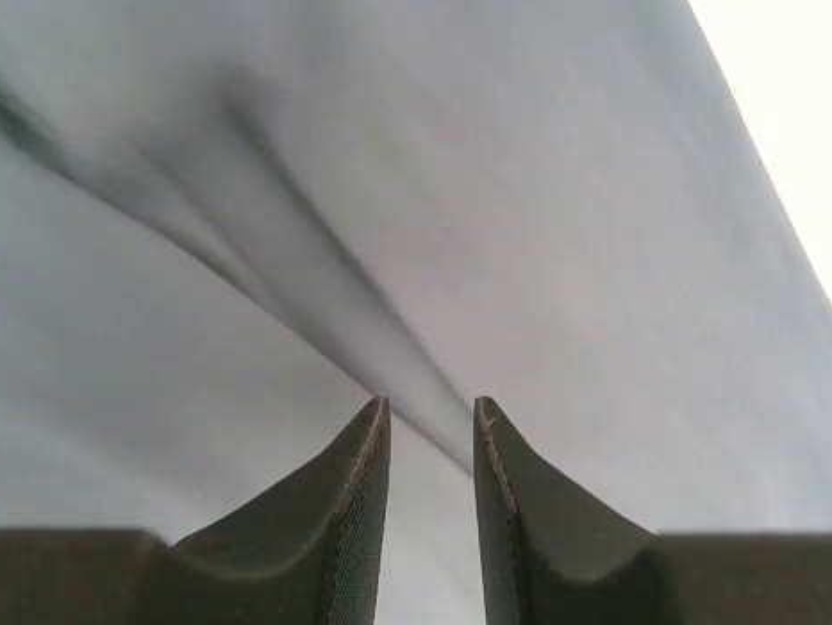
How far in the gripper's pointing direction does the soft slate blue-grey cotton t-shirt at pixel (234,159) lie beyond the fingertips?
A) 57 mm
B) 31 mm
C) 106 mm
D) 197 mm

A)

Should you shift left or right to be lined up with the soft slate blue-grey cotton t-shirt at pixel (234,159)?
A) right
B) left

B)

